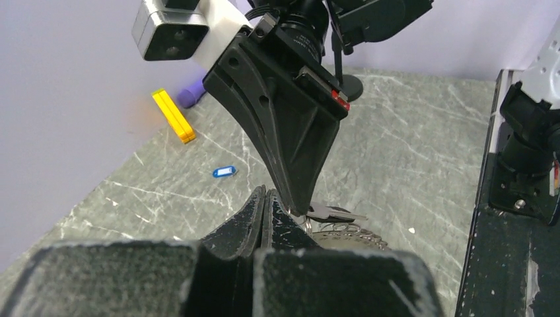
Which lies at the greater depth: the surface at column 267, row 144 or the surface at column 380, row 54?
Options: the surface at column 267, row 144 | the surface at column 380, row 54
the surface at column 380, row 54

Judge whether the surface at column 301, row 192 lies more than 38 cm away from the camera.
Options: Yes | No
No

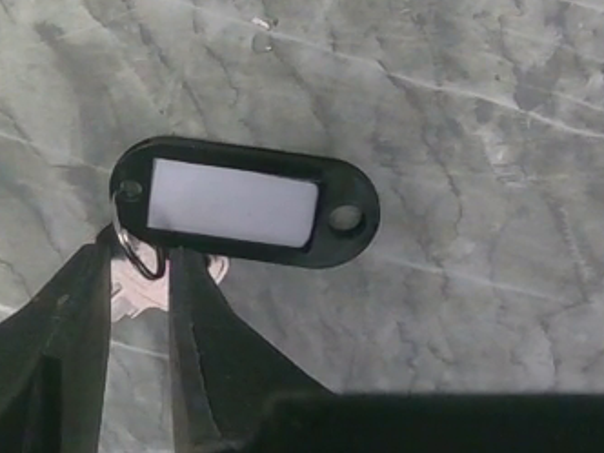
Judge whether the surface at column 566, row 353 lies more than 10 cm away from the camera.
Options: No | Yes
Yes

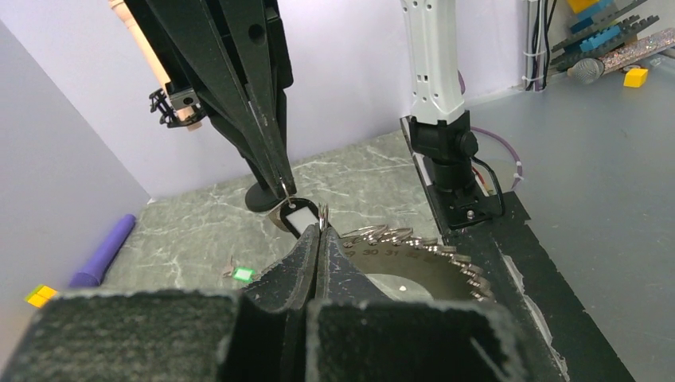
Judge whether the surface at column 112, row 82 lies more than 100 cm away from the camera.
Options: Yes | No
No

